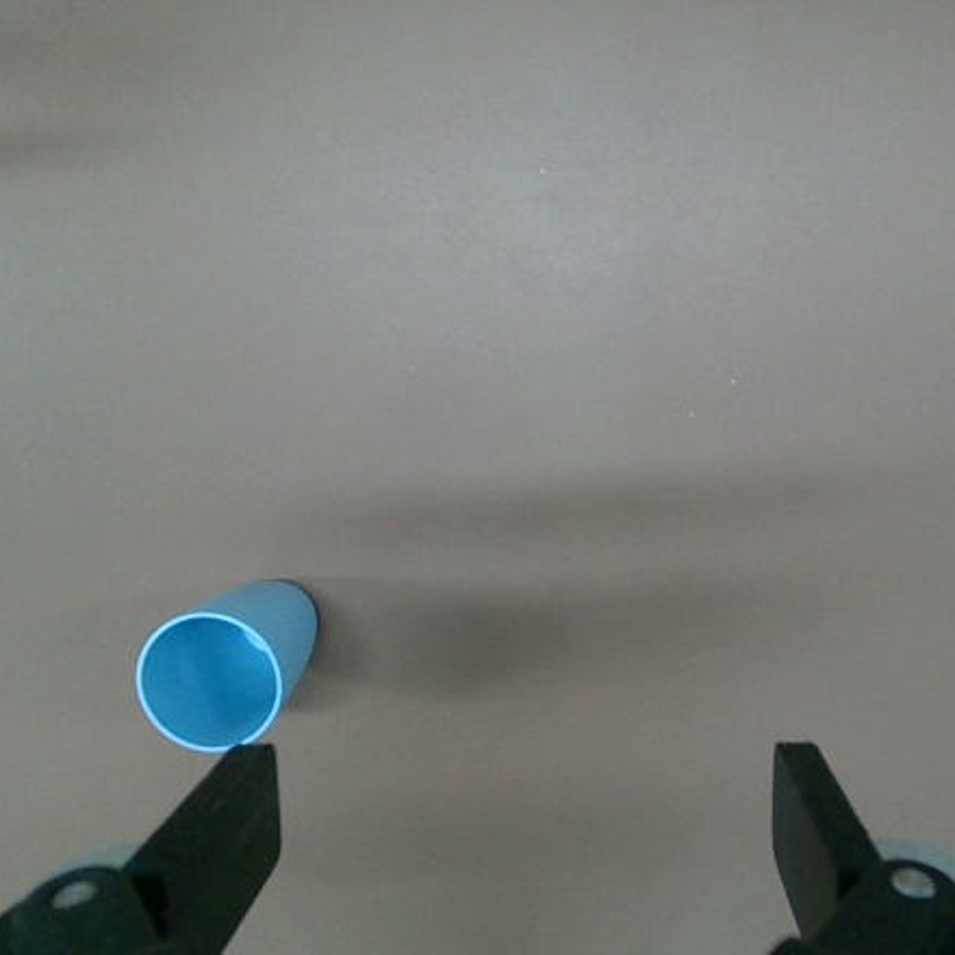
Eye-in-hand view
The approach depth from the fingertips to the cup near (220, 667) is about 344 millimeters.
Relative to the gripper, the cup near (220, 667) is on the left.
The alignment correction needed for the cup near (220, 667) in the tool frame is 214 millimeters left and 107 millimeters down.
